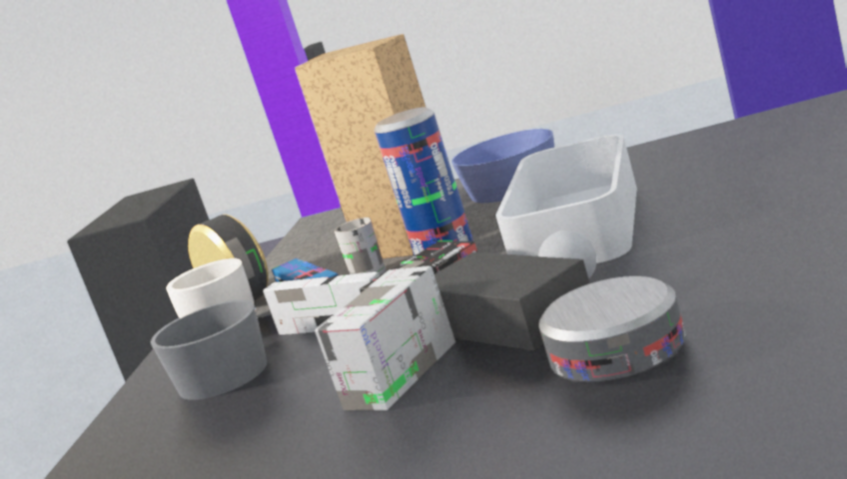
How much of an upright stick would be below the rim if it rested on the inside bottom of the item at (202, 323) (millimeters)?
44
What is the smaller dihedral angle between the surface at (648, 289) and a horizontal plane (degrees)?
0
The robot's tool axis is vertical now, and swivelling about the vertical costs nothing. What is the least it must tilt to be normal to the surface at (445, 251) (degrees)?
2
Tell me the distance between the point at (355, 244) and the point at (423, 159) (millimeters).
105
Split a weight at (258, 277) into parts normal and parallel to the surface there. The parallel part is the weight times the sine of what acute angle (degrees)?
69
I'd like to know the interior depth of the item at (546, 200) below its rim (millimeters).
46
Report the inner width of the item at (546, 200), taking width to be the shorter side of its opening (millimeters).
89
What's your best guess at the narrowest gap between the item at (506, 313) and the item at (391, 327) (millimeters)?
5
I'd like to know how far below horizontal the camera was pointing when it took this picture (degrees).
16
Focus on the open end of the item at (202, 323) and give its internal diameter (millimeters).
76
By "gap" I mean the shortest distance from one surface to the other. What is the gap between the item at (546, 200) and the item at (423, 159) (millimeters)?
42
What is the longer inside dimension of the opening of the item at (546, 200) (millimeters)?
187
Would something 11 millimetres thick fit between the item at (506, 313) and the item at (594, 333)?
Yes.
